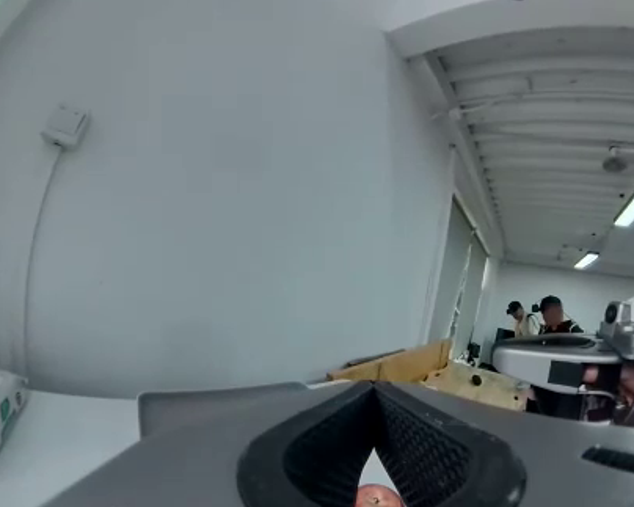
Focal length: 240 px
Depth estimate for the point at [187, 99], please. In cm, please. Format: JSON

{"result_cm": 53.4}

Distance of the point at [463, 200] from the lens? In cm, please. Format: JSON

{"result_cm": 242.3}

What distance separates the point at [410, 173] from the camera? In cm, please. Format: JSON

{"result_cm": 128.0}

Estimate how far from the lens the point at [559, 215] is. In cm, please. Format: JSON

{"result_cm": 219.0}

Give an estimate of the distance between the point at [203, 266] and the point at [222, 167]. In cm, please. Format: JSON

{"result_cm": 26.5}

